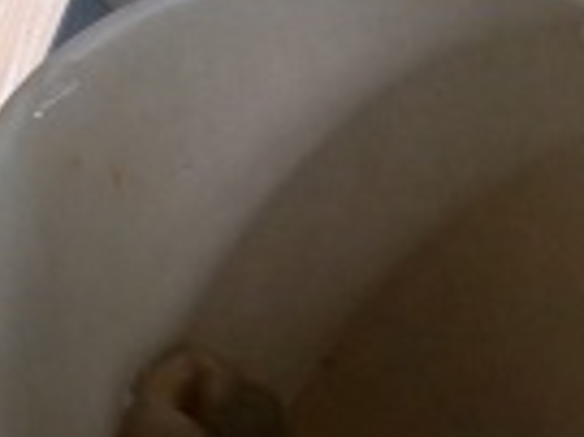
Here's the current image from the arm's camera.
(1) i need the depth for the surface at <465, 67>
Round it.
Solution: 10 cm
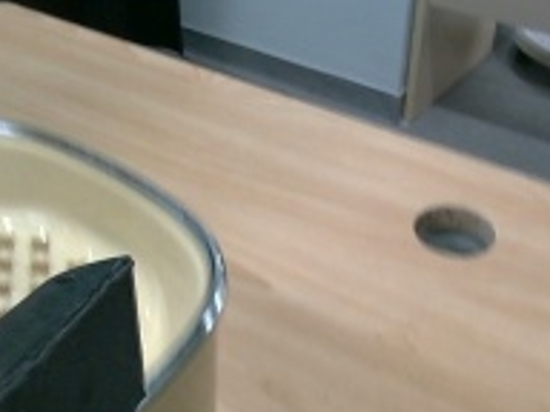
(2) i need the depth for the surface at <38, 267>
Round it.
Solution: 20 cm
